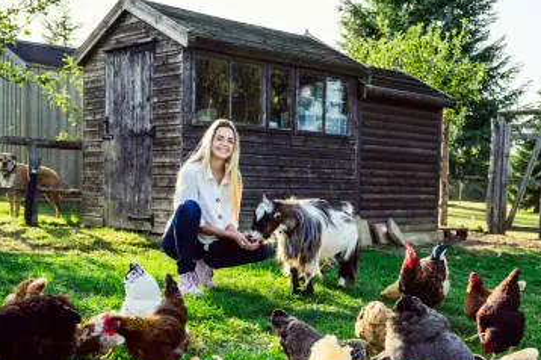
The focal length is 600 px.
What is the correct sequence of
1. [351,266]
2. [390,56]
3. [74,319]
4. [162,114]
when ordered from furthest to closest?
[390,56] > [162,114] > [351,266] > [74,319]

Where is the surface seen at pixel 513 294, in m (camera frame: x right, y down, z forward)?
(2.08, 0.97, 4.94)

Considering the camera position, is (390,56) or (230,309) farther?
(390,56)

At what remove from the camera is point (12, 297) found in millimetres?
4801

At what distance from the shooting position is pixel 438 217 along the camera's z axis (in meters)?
17.7

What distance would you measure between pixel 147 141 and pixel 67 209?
7220 millimetres

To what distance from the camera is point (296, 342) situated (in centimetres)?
403

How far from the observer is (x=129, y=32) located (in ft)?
42.5

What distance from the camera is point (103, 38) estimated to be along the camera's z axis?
44.6 feet

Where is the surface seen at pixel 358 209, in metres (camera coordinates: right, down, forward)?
(2.12, 0.71, 14.18)

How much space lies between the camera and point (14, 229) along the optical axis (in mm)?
12121

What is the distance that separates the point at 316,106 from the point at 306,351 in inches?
390

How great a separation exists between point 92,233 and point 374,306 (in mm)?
8268

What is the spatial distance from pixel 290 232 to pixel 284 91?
6.08 m

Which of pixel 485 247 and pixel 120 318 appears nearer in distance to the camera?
pixel 120 318

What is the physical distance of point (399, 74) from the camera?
1590cm

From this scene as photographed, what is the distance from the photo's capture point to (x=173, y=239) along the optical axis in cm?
700

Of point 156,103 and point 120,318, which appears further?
point 156,103

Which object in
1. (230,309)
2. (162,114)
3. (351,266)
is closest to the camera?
(230,309)

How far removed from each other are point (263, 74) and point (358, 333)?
829 cm

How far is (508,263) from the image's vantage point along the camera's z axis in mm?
10924

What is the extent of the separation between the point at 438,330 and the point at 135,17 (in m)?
10.5

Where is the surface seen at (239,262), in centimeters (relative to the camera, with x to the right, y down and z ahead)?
(-37, 99, 720)
